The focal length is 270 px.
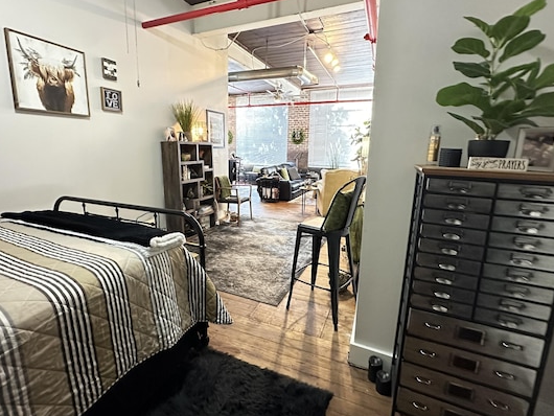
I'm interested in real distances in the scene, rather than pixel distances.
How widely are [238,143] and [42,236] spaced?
8.73 m

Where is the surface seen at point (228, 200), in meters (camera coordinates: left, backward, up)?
(0.81, -4.35, 0.14)

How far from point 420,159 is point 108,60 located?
117 inches

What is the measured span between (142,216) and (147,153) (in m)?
0.78

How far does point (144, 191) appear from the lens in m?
3.21

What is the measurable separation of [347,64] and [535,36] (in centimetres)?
542

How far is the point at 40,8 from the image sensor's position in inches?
79.2

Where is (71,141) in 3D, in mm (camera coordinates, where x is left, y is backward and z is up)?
(1888, -2351, 613)

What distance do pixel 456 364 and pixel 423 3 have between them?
1618 mm

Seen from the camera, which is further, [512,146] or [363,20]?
[363,20]

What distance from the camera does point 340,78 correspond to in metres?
6.93

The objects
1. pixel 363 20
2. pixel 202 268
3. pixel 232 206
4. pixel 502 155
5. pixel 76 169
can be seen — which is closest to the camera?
pixel 502 155

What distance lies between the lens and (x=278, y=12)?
10.3ft

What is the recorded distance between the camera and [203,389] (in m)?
1.46

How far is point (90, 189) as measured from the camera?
102 inches

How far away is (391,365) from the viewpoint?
163 cm

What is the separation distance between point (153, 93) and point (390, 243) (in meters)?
3.11

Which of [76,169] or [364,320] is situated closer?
[364,320]

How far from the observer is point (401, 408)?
53.0 inches

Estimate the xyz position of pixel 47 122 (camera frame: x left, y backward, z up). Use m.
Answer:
(1.95, -2.16, 0.73)

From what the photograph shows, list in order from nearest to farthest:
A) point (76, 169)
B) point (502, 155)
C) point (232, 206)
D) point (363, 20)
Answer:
point (502, 155) < point (76, 169) < point (363, 20) < point (232, 206)

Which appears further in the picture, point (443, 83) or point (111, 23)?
point (111, 23)

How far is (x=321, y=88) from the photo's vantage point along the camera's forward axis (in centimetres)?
797
